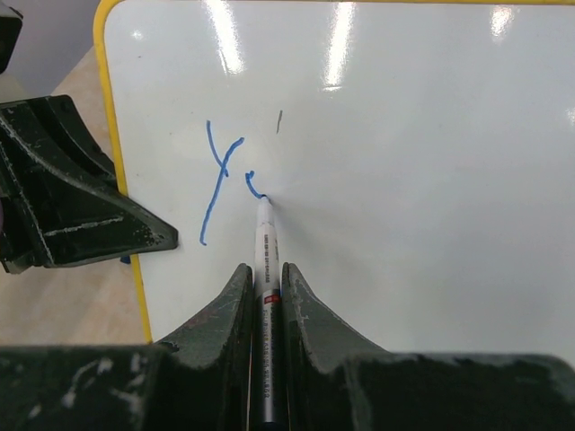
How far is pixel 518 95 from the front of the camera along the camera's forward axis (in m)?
0.144

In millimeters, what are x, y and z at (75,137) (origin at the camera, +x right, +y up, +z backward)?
(-133, 49, -241)

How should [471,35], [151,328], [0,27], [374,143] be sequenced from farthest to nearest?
[151,328]
[0,27]
[374,143]
[471,35]

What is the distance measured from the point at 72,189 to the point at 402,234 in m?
0.189

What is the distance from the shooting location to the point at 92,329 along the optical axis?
38.1 cm

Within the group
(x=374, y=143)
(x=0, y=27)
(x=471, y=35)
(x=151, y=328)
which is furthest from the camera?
(x=151, y=328)

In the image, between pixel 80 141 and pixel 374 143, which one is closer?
pixel 374 143

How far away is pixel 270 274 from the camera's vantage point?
12.6 centimetres

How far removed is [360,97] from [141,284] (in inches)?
7.64

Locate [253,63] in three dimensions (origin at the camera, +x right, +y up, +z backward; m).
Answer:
(-0.015, 0.068, -0.173)

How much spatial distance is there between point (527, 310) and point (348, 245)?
90mm

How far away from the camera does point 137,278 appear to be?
0.874ft

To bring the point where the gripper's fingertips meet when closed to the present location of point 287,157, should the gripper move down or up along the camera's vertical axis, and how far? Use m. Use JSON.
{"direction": "up", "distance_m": 0.049}

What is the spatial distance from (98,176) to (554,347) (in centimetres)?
27.2

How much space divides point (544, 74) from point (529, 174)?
1.49 inches

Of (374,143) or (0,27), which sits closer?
(374,143)

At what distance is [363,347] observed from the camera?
7.2cm

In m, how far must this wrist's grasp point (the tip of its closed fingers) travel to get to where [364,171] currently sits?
0.065

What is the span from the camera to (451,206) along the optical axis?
0.171m

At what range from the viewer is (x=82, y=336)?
379 mm

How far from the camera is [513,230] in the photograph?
167mm

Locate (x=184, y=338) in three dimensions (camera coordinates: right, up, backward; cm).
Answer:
(-2.0, -2.4, -7.4)

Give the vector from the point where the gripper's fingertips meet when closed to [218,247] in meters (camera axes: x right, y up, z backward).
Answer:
(-0.034, 0.003, -0.080)

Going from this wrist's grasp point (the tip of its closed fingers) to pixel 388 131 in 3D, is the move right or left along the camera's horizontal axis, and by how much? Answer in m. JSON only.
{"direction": "right", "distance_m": 0.049}

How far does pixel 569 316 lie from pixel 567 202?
6.0cm

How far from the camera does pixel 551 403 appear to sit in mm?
32

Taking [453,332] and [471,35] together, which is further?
[453,332]
